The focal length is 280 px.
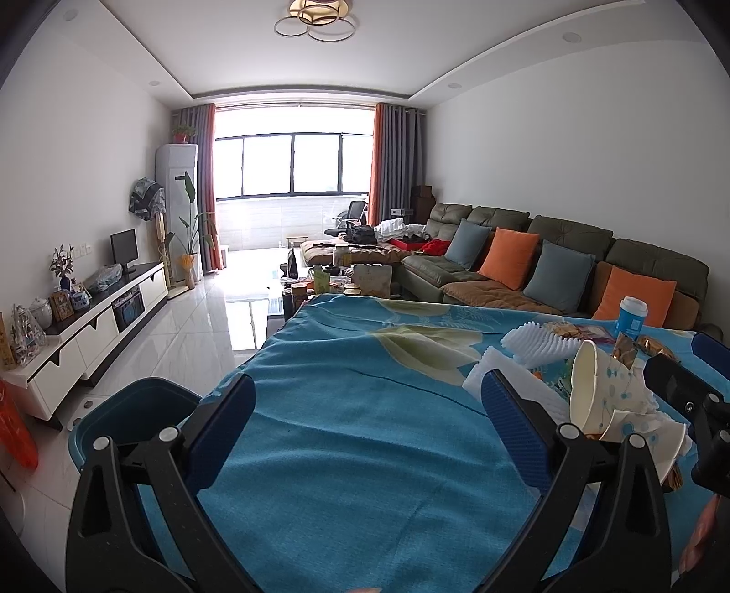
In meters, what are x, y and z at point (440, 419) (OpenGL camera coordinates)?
(0.058, -0.105, -0.212)

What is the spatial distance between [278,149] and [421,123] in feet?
7.297

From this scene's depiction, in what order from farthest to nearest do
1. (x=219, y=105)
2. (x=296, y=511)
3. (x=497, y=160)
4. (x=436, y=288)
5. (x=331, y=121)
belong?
(x=331, y=121) → (x=219, y=105) → (x=497, y=160) → (x=436, y=288) → (x=296, y=511)

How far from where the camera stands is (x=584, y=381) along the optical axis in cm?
18.2

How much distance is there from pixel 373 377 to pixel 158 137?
3.769 m

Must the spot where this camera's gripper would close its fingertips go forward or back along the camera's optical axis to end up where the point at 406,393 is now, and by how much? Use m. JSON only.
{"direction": "forward", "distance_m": 0.117}

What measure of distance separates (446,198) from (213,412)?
3.425 m

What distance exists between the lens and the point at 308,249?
8.627 feet

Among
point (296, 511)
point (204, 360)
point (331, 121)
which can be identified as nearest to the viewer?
point (296, 511)

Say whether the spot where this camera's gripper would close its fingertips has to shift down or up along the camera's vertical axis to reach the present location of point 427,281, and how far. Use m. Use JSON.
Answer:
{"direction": "up", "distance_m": 0.120}

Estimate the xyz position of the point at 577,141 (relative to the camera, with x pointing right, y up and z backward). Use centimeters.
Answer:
(145.2, 106.7, -134.0)

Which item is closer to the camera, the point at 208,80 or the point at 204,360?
the point at 204,360

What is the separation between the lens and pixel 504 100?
193.6 centimetres

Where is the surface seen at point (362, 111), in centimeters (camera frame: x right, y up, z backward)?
(-10.9, 259.6, -339.3)

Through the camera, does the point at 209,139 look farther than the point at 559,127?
Yes

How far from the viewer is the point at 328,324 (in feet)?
1.246

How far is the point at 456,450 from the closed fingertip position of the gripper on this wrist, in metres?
0.114

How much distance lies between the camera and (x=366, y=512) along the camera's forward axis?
5.08 inches

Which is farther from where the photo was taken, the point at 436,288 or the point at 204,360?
the point at 436,288

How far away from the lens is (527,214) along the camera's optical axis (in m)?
1.829

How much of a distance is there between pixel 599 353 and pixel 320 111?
421.4 centimetres

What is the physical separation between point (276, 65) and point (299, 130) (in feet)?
5.795

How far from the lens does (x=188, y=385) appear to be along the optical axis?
120.0 centimetres

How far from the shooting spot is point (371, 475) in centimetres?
15.6

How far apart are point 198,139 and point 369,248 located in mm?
2608

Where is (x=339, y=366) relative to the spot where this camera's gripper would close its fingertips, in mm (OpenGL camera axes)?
(-31, -40, -154)

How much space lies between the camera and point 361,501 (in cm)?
13.7
